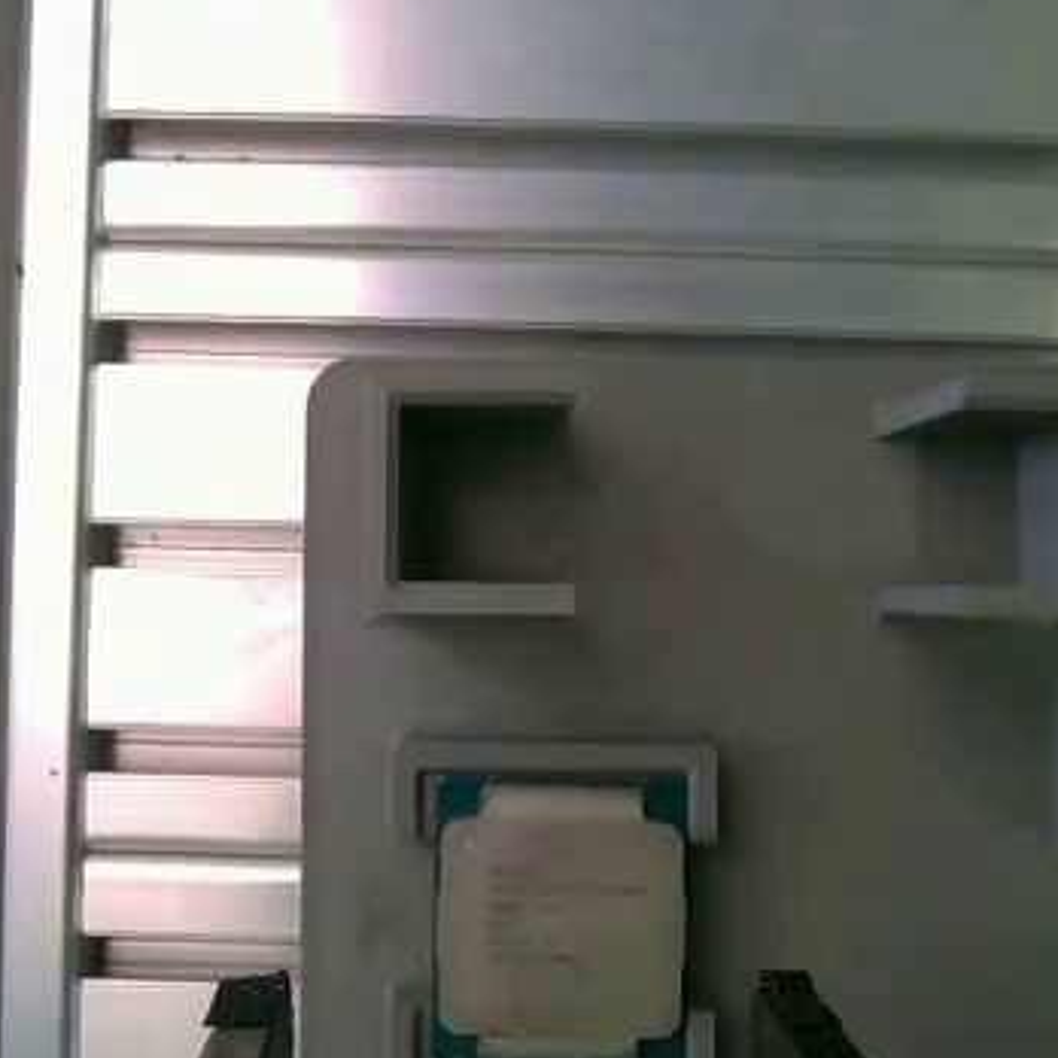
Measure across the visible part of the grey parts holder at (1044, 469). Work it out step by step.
Real span ≈ 3.8 cm
Edge pixels: (1021, 375), (1021, 618)
Span in pixels = 618 - 375 = 243 px
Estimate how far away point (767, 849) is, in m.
0.23
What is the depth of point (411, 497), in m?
0.22
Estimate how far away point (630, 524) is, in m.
0.23
